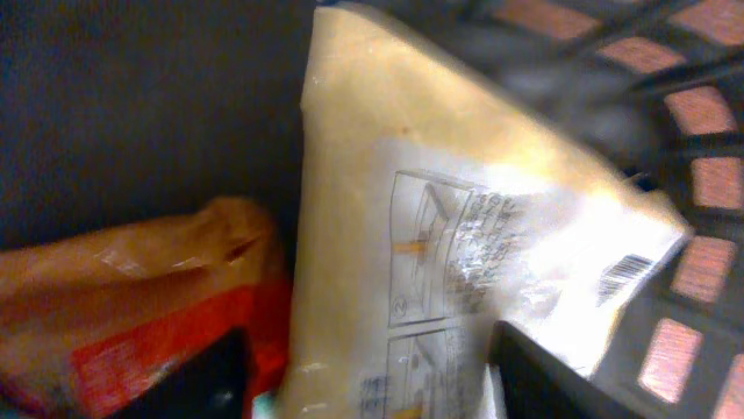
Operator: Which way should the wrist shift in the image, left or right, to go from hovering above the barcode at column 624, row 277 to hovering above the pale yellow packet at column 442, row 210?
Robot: left
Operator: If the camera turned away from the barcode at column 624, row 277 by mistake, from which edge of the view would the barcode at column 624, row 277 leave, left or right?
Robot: right
